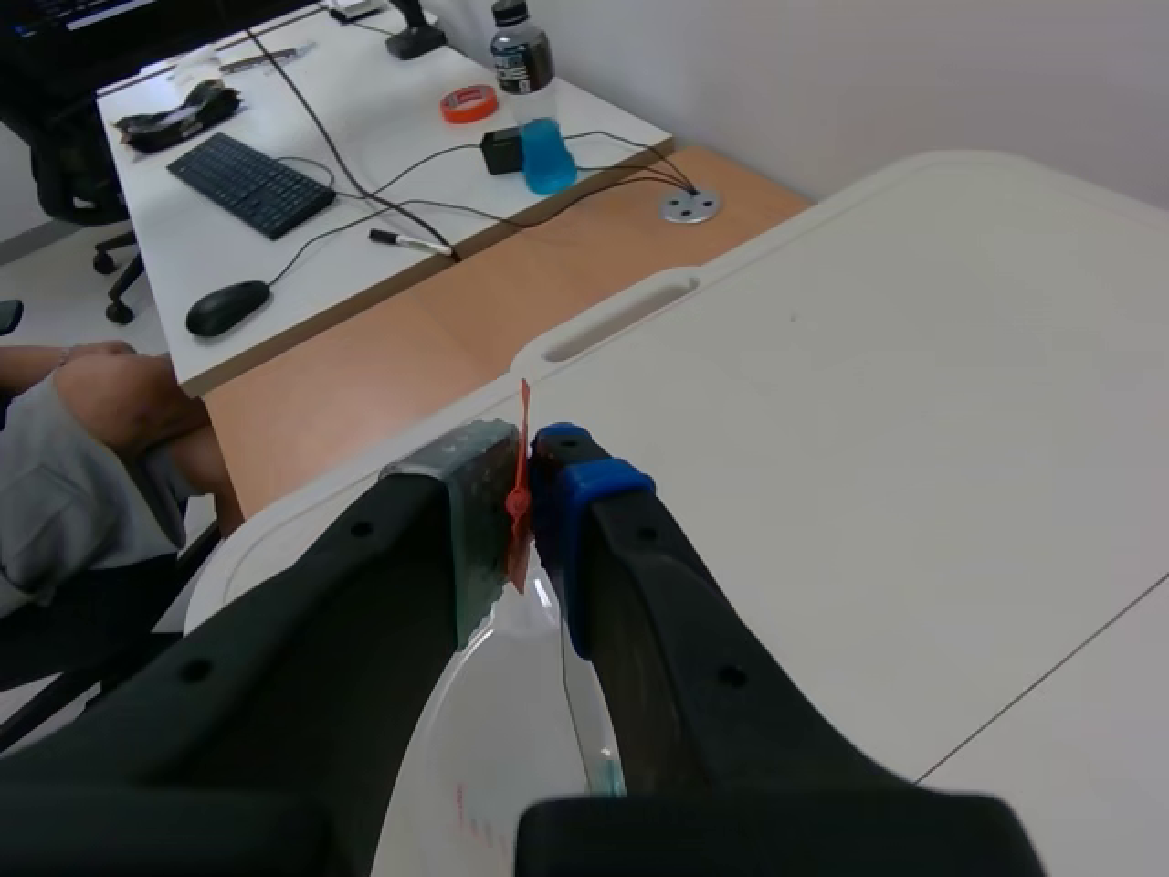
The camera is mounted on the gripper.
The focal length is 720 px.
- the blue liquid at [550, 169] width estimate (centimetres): 5.6
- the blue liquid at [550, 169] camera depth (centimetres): 91.1
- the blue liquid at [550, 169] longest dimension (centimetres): 9.1
